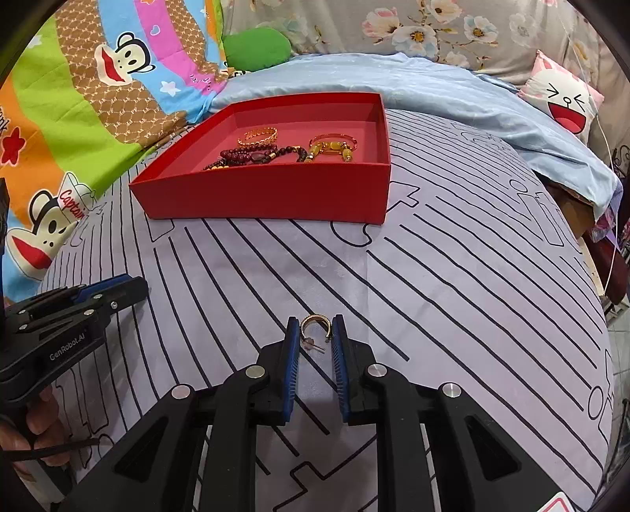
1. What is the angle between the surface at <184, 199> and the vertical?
around 3 degrees
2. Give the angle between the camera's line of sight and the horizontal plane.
around 49 degrees
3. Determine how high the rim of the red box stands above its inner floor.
around 5 centimetres
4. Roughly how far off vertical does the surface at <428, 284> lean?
around 90 degrees
